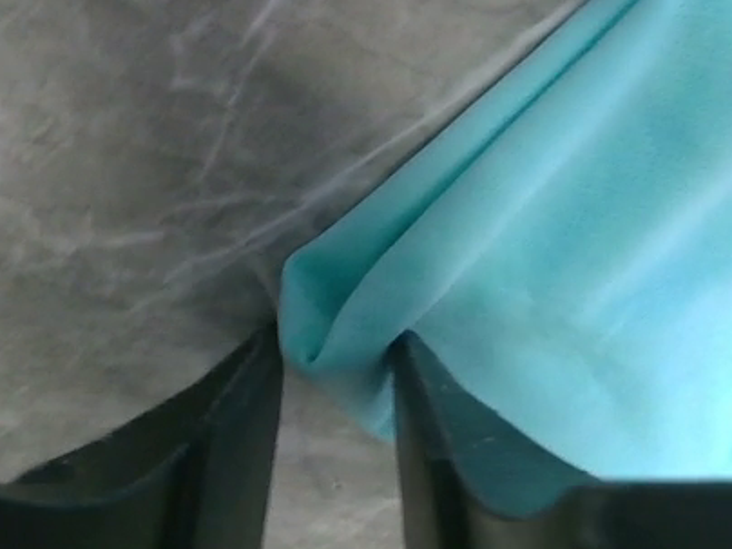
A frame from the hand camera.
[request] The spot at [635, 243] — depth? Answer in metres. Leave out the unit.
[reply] 0.152
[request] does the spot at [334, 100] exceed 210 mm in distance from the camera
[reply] nope
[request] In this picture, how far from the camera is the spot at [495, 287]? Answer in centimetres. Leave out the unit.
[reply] 15.1
